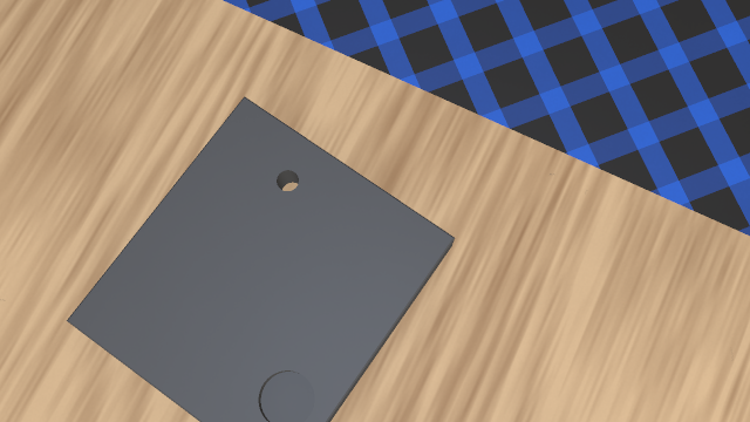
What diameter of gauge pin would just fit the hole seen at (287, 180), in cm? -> roughly 0.7 centimetres
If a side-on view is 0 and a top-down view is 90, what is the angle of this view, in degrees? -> roughly 75 degrees
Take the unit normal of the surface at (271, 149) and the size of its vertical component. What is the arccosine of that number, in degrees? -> roughly 0 degrees
